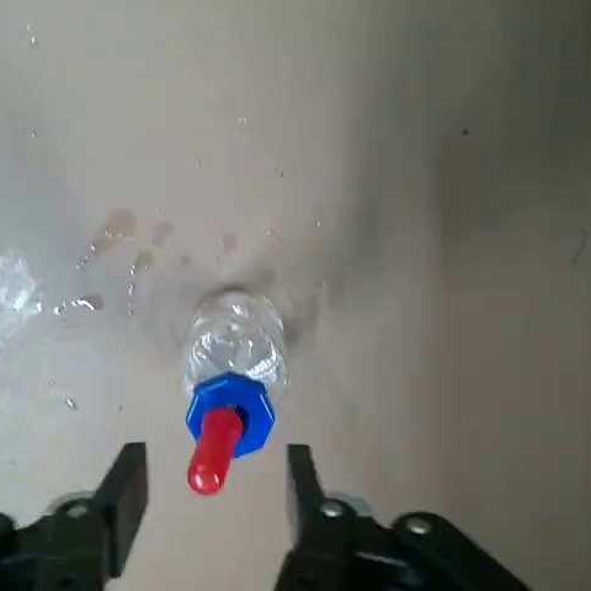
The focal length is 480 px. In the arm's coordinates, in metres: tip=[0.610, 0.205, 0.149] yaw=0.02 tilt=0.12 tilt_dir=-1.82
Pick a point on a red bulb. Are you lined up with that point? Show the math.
Red bulb: at (209, 452)
Going straight down, the gripper lands at: (221, 448)
Gap right in the image ≈ -0.004 m
Gap up in the image ≈ 0.000 m
Image right, in the arm's axes = (cos(yaw), sin(yaw)) = (cos(0.02), sin(0.02)) = (1.000, 0.020)
Image up, in the arm's axes = (-sin(yaw), cos(yaw)) = (-0.020, 1.000)
Move = gap right × image right + gap up × image up = -0.004 × (1.000, 0.020) + 0.000 × (-0.020, 1.000) = (-0.004, 0.000) m
Target = tip + move = (0.610, 0.205) + (-0.004, 0.000) = (0.606, 0.205) m
Length of the move = √((-0.004)² + 0.000²) = 0.004 m
Lined up (within 0.02 m)? 0.004 < 0.02, so yes
